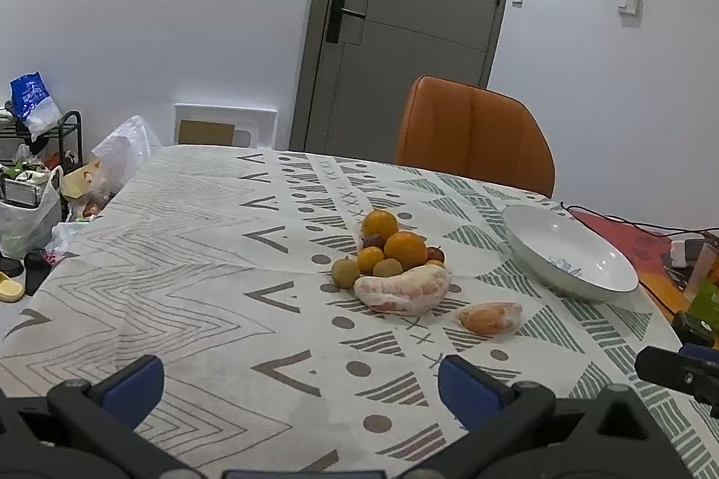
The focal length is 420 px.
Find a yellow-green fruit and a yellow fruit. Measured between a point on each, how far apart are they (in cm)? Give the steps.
Yellow-green fruit: pixel (346, 271), depth ≈ 35.7 cm
Yellow fruit: pixel (406, 248), depth ≈ 38.2 cm
Difference across the image ≈ 6.2 cm
Depth difference = 38.2 − 35.7 = 2.5 cm
Total distance = √(difference across the image² + depth difference²) = √(6.2² + 2.5²) = 6.7 cm
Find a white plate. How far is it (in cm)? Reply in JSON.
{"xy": [558, 248], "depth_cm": 50.4}
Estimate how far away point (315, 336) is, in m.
0.303
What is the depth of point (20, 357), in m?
0.229
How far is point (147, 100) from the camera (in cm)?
169.1
